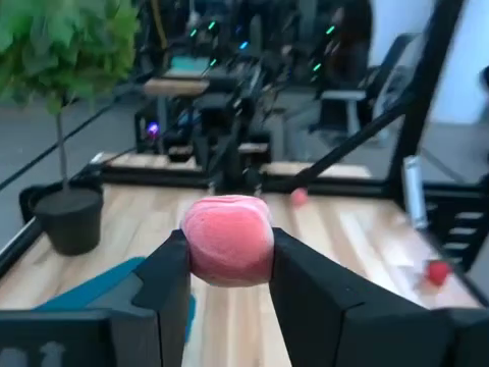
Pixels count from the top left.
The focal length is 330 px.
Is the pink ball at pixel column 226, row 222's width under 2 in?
Yes

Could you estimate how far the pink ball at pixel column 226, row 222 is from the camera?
I'd say 96 mm.

